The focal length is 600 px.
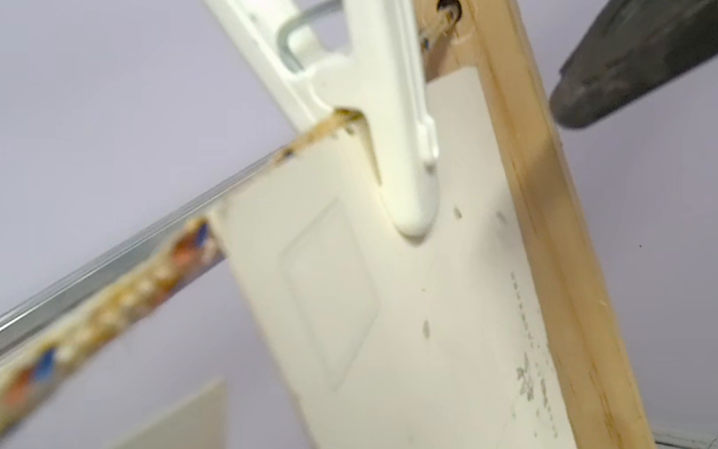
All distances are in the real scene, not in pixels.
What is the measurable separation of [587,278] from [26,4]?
0.407m

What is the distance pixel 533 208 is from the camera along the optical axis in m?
0.139

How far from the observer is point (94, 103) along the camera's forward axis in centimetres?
45.1

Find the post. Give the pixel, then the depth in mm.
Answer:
[566, 284], 145 mm

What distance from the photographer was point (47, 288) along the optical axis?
1.409 ft

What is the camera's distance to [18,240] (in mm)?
422

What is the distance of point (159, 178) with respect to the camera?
1.543 ft

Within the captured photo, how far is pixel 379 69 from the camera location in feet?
0.275

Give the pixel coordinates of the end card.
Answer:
(441,417)

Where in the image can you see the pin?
[371,0]

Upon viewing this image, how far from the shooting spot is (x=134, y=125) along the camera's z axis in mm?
465

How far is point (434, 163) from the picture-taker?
9.2cm

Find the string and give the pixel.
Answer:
(73, 341)

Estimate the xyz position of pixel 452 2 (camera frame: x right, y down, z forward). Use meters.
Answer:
(0.020, -0.042, 0.128)

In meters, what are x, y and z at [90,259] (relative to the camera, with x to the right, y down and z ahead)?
(-0.170, 0.025, 0.444)
